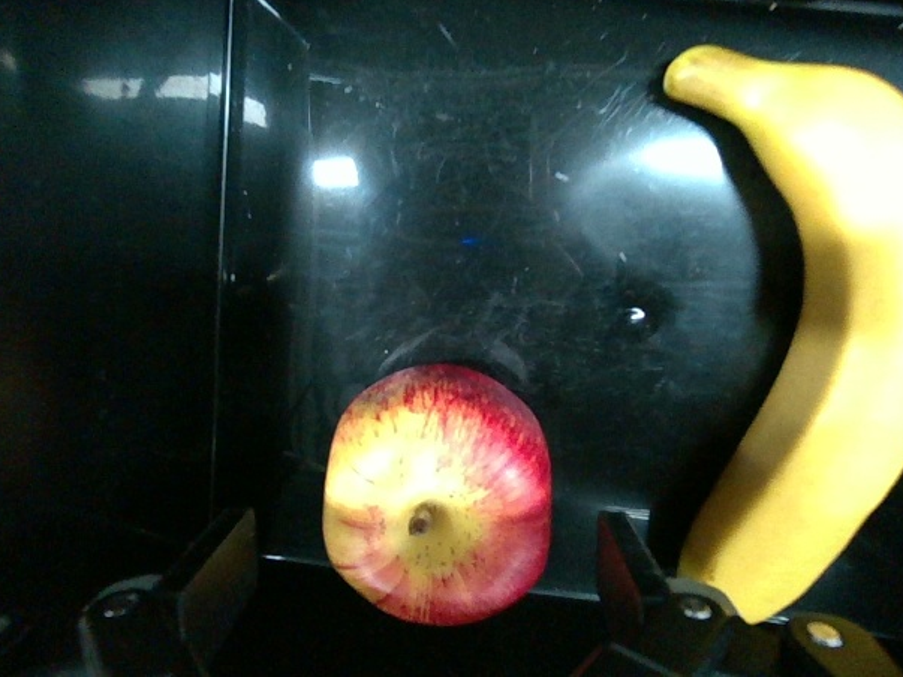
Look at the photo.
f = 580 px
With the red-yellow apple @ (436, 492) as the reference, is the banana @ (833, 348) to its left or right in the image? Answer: right
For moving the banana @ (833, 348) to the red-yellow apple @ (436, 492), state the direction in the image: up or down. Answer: down
